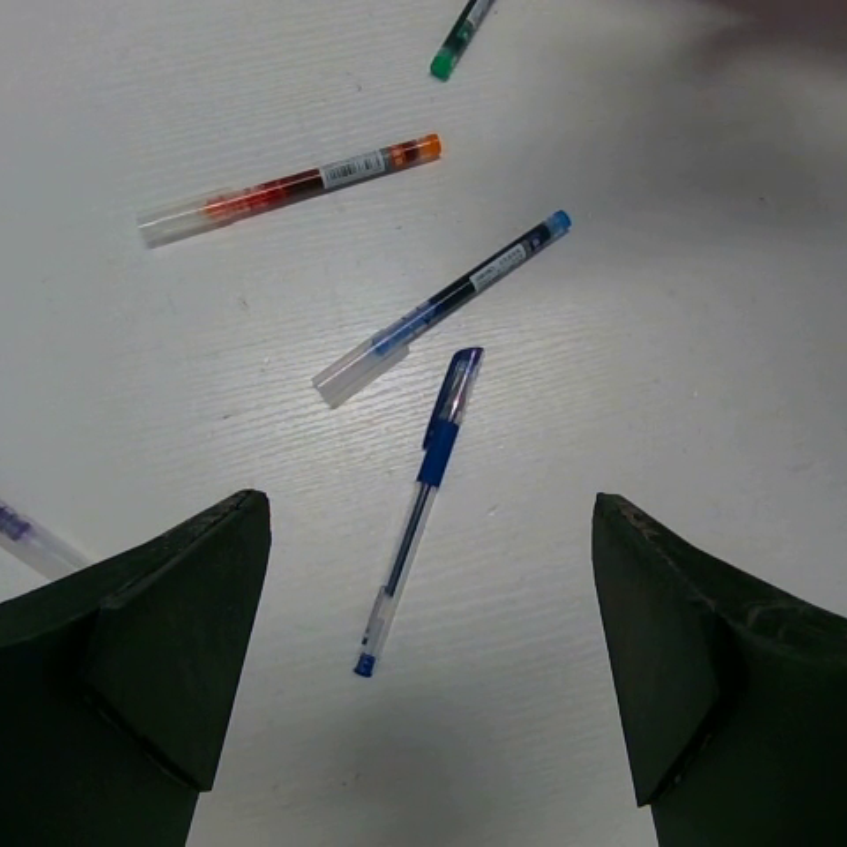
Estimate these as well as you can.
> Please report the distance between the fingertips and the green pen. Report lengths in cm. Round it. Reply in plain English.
The green pen is 28 cm away.
